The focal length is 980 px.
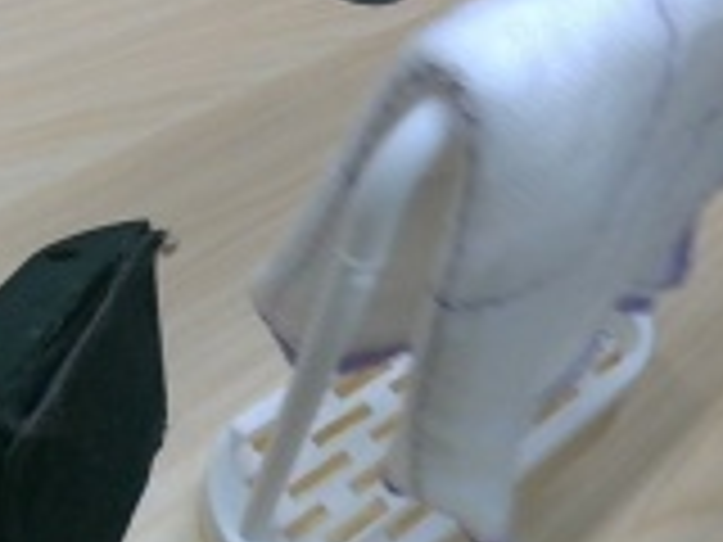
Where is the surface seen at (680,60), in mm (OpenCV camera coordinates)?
(53, -35, 157)

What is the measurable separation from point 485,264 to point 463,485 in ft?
0.216

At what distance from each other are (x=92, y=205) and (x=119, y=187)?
0.50 inches

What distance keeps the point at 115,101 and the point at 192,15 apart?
0.197 ft

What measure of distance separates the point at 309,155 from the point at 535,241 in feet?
0.768

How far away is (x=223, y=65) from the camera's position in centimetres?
40.0

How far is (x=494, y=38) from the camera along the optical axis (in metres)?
0.133

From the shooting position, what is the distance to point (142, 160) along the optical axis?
365 millimetres

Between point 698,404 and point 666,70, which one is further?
point 698,404

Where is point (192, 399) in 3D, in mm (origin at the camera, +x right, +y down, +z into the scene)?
(-52, 40, 314)

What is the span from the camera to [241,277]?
1.125 ft

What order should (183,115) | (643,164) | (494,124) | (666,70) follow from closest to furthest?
(494,124)
(666,70)
(643,164)
(183,115)

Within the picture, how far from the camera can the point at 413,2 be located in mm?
447

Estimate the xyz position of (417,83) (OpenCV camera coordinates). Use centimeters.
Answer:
(0.8, -2.7, 13.7)

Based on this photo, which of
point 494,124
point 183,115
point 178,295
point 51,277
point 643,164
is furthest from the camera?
point 183,115

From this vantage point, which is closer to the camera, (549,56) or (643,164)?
(549,56)

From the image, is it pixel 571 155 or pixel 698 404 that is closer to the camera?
pixel 571 155

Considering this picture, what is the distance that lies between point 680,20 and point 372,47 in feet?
0.915

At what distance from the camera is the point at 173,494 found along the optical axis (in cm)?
29.6

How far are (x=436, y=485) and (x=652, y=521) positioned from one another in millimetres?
147

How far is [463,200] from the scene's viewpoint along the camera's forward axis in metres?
0.145

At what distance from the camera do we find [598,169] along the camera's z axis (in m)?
0.154

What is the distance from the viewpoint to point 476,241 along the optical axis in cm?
15.1
